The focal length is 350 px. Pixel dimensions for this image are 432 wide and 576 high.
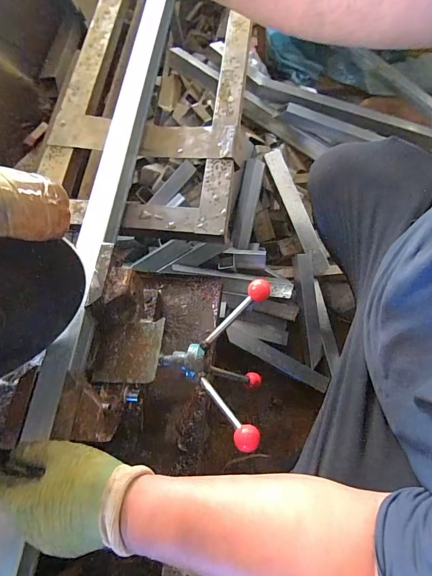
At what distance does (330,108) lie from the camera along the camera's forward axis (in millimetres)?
1038

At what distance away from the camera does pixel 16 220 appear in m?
0.310

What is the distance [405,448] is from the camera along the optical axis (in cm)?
34.5

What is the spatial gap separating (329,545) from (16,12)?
1446 millimetres

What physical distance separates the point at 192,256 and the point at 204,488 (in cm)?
60.1

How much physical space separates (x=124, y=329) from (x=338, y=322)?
1.929ft

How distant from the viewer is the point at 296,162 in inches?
41.63

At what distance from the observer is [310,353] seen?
2.857 feet

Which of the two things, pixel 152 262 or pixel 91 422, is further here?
pixel 152 262

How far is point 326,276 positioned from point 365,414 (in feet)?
1.923

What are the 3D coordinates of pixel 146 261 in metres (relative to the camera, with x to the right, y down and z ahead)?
(-0.153, -0.053, 0.858)

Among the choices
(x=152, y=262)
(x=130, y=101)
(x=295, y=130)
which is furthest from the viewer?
(x=295, y=130)

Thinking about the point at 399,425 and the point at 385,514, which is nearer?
the point at 385,514

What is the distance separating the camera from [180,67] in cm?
119.5

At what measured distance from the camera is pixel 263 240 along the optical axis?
102.0cm

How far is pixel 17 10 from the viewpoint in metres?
1.116

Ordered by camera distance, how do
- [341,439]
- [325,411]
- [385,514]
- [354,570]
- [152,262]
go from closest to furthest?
[354,570] → [385,514] → [341,439] → [325,411] → [152,262]

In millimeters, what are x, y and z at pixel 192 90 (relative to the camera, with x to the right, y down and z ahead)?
(-61, -635, 1220)

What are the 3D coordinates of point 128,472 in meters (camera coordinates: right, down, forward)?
(-0.081, 0.181, 0.333)

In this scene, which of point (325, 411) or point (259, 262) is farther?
point (259, 262)

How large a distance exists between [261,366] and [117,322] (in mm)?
427

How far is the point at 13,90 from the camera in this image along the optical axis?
3.711 ft

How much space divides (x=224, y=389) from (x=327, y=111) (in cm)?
84.1
